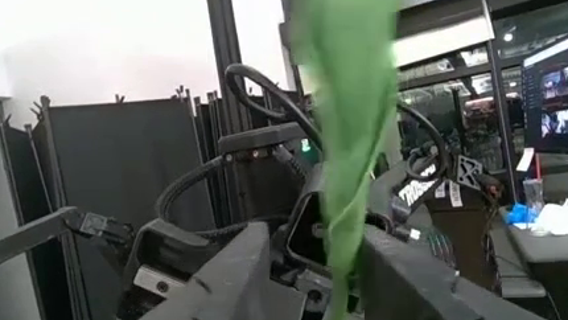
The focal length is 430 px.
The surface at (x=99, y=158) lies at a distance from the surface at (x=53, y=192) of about 29.8 centimeters.
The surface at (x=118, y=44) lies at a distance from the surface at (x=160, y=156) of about 99.9 centimeters.
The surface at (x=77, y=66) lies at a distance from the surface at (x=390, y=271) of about 334.3 centimeters.
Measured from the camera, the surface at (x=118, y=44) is 300.6 centimeters away.
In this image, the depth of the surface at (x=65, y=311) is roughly 247.3 centimeters.
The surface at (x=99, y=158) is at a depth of 232.4 centimeters.
